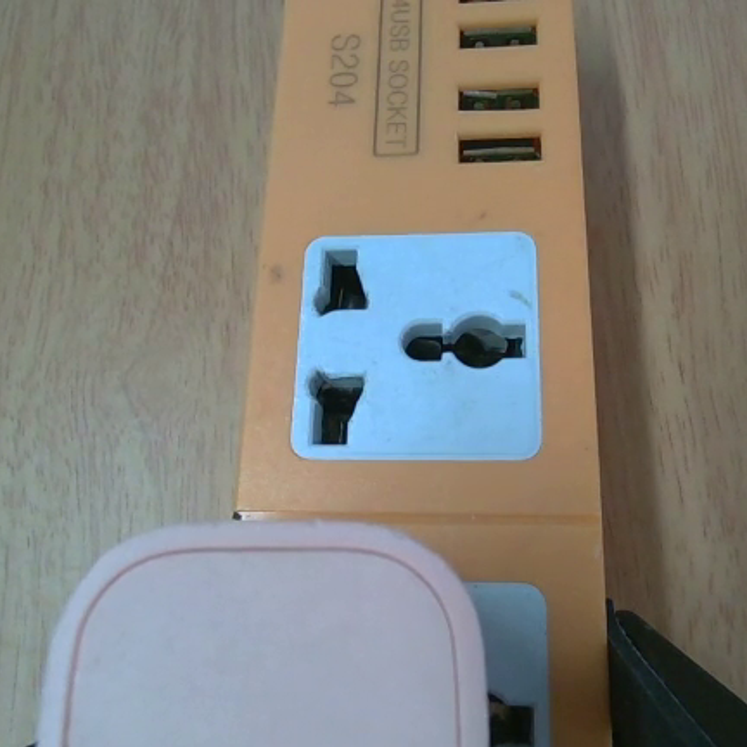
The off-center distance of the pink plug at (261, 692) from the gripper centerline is 0.9cm left.
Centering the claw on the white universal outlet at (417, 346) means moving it 0.1cm right and 3.8cm up.
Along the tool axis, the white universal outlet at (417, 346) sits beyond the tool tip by 2.0cm.
